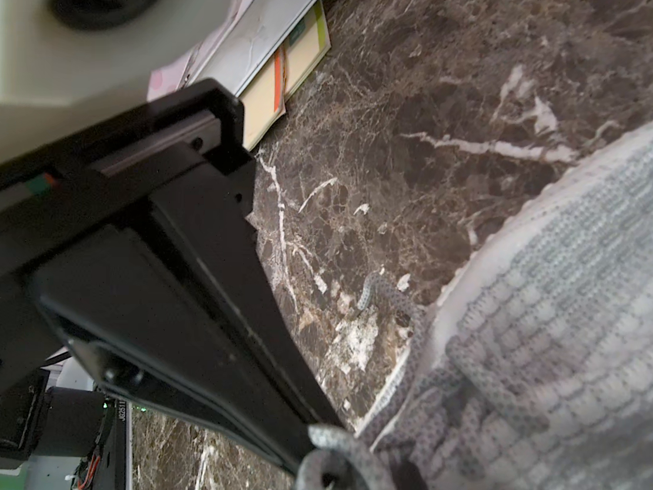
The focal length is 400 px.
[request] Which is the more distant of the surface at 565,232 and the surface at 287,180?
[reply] the surface at 287,180
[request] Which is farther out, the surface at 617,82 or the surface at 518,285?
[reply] the surface at 617,82
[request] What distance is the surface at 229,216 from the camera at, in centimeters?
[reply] approximately 10 cm
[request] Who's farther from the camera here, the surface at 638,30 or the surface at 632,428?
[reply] the surface at 638,30
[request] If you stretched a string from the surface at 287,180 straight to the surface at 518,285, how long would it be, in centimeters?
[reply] approximately 25 cm
